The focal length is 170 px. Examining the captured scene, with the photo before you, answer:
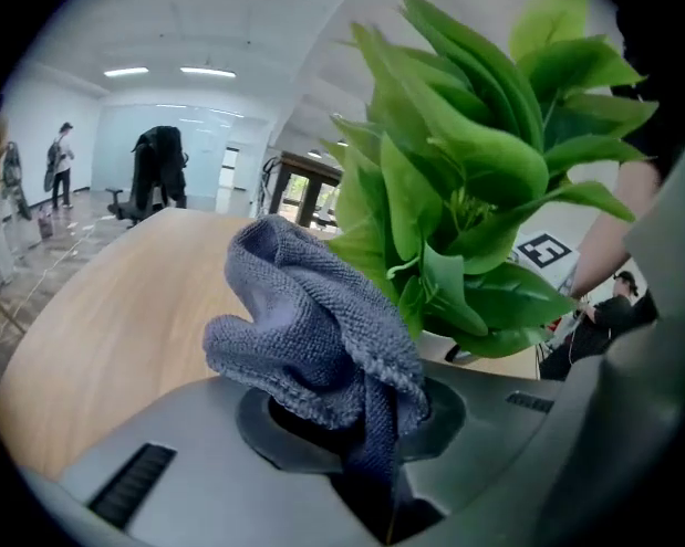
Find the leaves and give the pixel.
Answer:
(468, 210)

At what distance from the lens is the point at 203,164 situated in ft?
9.69

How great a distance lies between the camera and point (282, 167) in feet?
1.90

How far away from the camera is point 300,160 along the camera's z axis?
0.59 m

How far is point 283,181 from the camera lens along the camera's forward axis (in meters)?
0.62

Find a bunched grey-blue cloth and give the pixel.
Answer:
(313, 330)
